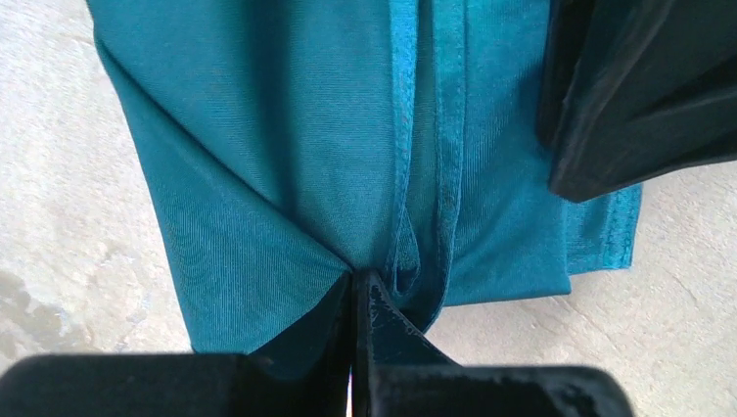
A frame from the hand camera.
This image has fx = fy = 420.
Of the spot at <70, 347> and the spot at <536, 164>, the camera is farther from the spot at <70, 347>.
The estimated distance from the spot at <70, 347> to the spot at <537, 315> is 19.3 cm.
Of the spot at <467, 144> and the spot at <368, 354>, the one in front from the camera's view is the spot at <368, 354>.
